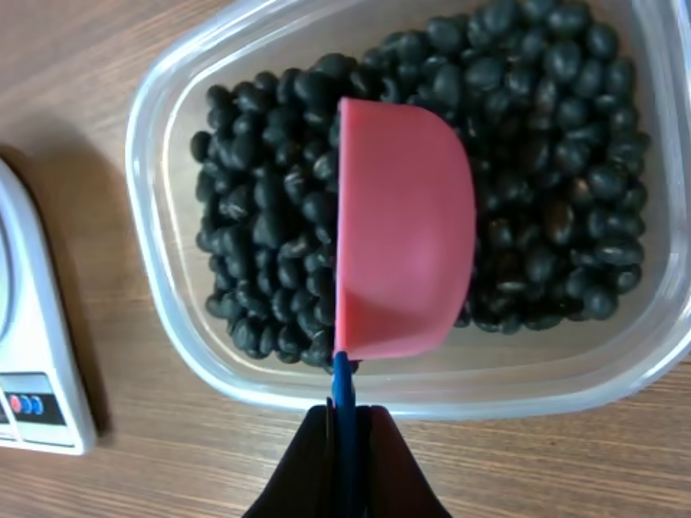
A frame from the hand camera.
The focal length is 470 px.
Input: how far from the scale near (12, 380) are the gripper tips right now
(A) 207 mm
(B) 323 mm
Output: B
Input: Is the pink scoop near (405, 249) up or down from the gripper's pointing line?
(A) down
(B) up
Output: B
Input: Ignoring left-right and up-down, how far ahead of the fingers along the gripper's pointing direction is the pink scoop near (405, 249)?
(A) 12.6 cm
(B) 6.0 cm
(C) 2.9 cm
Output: C
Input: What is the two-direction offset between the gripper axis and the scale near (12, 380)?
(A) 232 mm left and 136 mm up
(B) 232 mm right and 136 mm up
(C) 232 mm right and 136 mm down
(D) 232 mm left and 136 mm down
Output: D
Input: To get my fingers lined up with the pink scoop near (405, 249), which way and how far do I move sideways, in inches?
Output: 0.5 in right
